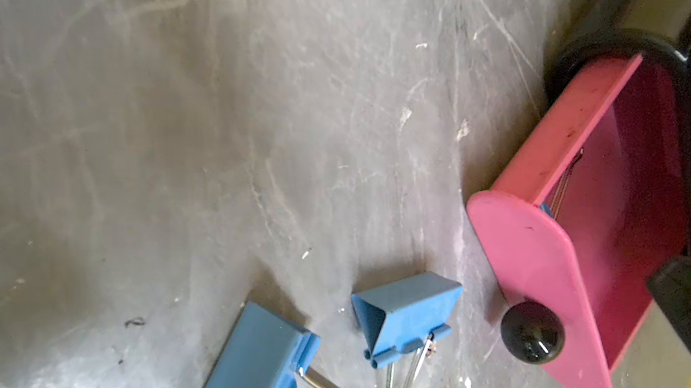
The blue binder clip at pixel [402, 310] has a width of 29 millimeters.
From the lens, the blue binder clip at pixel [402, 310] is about 168 millimeters away.
